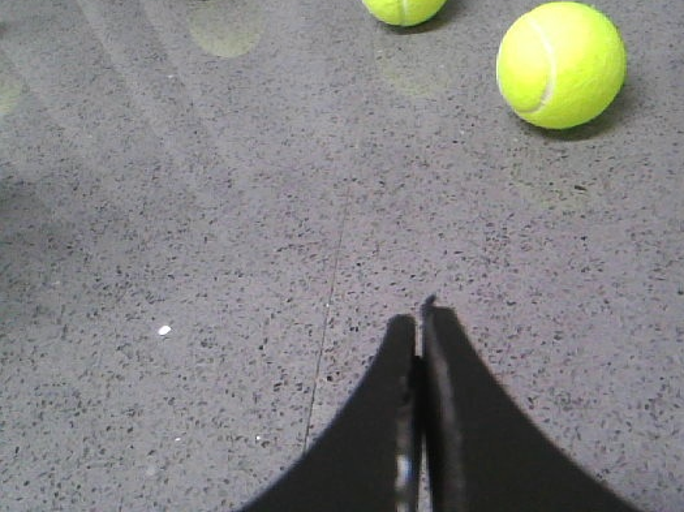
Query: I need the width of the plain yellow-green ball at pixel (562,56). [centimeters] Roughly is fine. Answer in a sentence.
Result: The plain yellow-green ball at pixel (562,56) has a width of 7 centimeters.
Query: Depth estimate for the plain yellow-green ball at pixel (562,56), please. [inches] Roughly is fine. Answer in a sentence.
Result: In camera coordinates, the plain yellow-green ball at pixel (562,56) has a depth of 13 inches.
